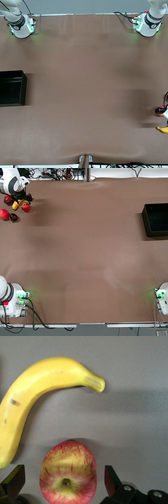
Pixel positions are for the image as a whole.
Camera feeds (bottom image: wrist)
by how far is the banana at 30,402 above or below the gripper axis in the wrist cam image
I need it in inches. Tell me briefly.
3.3 inches up.
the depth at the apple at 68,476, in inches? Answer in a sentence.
It's 5.5 inches away.
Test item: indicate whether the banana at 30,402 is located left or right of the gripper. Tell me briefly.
Left, judging by the image.
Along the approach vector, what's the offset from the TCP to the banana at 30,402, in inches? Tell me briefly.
Still 0.4 inches.
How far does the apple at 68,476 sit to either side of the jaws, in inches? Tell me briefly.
0.2 inches right.
